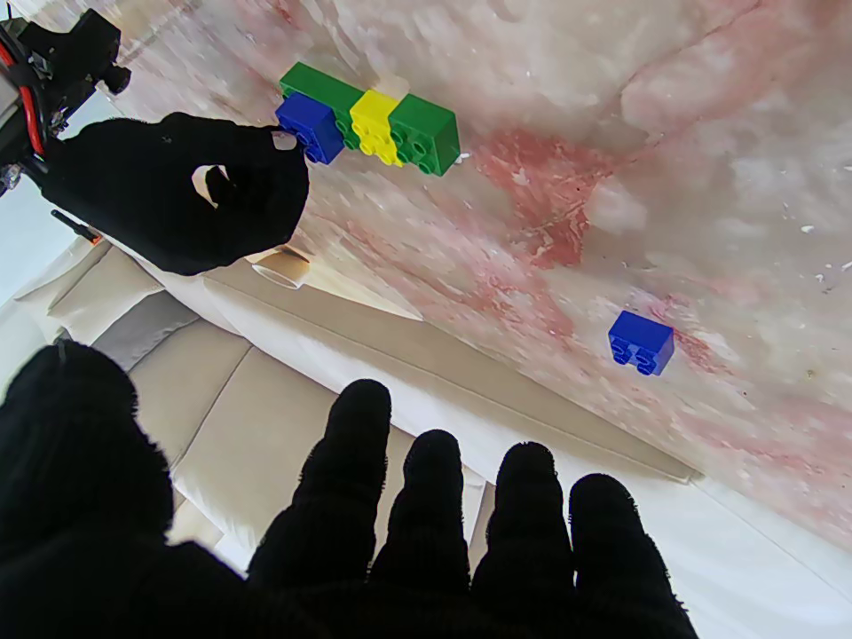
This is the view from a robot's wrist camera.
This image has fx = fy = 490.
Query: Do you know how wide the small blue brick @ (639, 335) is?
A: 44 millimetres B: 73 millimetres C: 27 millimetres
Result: C
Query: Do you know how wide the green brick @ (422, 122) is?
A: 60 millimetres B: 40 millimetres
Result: B
